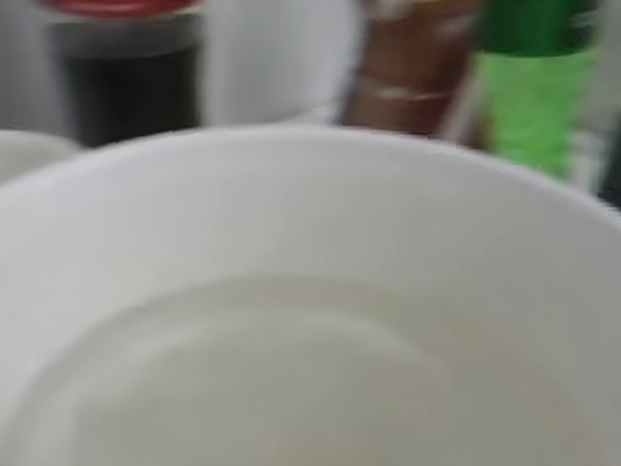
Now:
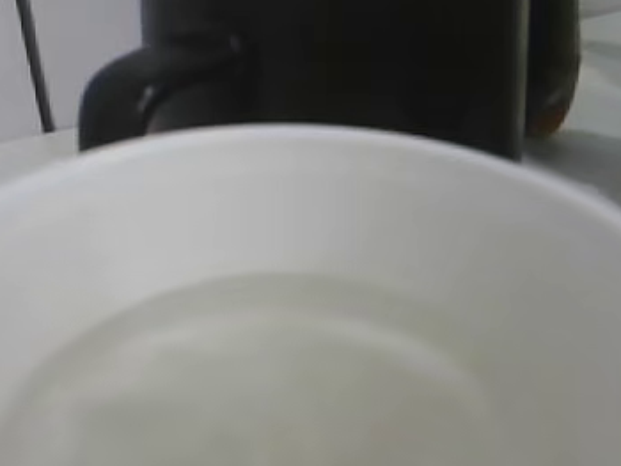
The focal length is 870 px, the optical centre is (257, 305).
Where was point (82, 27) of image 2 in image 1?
out of view
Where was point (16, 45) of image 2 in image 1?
out of view
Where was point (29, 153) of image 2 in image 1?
out of view
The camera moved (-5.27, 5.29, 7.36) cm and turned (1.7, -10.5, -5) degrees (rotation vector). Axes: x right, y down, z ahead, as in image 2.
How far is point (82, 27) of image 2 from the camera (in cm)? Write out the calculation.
Match in image 1: out of view, so can't triangulate
Depth ≈ 31.7 cm
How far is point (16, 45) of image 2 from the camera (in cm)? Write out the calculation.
Match in image 1: out of view, so can't triangulate
Depth ≈ 30.9 cm
